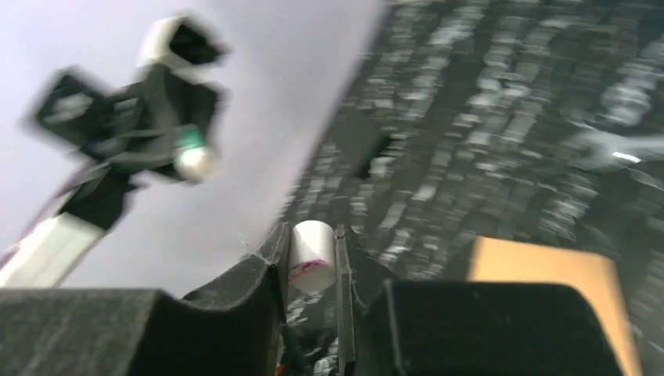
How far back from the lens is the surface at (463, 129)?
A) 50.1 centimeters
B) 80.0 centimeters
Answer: A
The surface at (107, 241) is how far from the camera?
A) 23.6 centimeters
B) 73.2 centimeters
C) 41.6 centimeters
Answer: B
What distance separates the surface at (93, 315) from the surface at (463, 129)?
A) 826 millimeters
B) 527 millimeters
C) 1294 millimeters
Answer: B
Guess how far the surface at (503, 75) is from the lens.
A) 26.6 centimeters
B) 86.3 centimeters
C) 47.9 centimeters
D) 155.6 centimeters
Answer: C
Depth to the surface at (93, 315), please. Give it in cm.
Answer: 3.1 centimeters
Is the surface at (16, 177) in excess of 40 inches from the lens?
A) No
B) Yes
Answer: A
